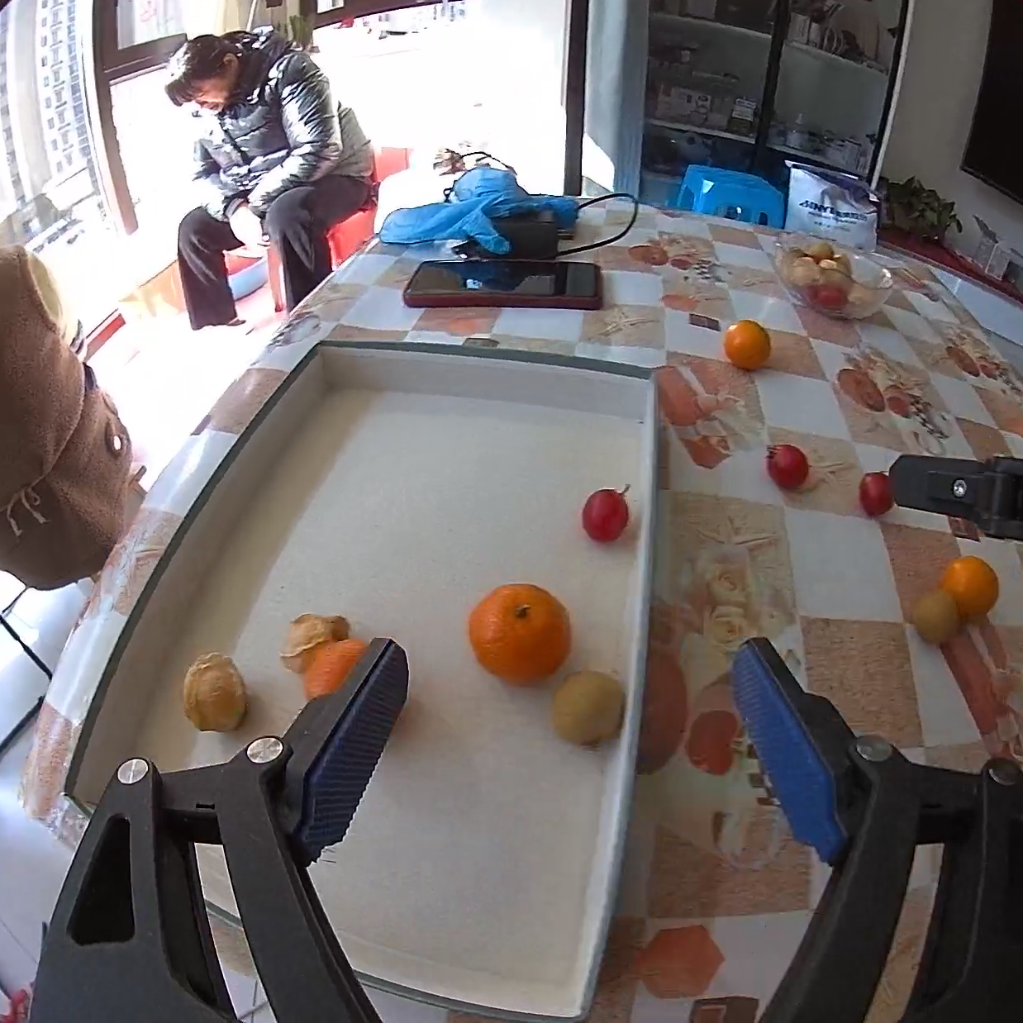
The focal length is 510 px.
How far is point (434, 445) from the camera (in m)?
0.266
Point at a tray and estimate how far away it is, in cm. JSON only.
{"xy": [399, 483], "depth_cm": 24.7}
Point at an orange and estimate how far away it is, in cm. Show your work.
Pixel: (519, 625)
Edge pixels: (485, 598), (556, 669)
Apparent size = √((556 − 485)² + (669 − 598)²) = 100 px
True size ≈ 3.5 cm
Depth = focal length × true size ÷ apparent size = 510 × 3.5 ÷ 100 = 17.9 cm
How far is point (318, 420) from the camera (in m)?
0.276
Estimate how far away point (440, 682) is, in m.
0.185
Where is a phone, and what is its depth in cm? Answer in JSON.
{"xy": [482, 282], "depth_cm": 37.9}
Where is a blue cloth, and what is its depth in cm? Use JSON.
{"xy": [487, 192], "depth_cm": 40.3}
